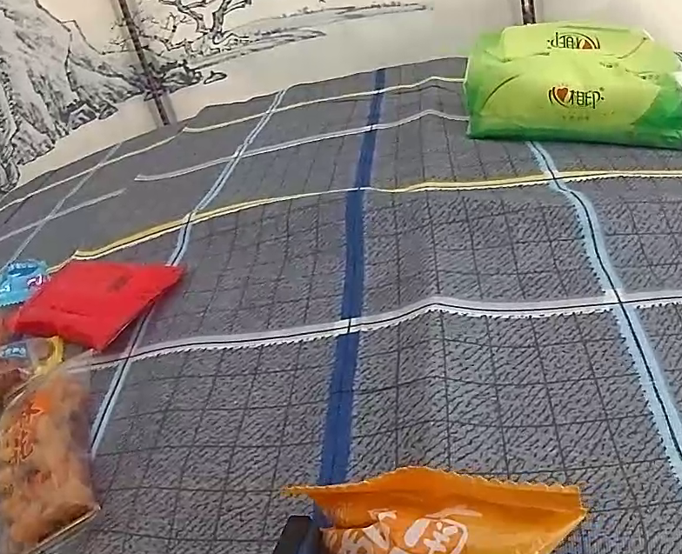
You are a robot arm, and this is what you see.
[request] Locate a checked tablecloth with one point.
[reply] (493,291)
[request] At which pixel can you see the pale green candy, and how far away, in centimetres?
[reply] Not in frame.
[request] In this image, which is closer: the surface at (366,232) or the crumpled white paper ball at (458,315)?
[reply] Not in frame.
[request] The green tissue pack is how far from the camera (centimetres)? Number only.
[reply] 27.6
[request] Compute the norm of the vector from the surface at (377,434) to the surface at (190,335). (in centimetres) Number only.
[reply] 10.8
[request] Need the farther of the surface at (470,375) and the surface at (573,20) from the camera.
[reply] surface at (573,20)
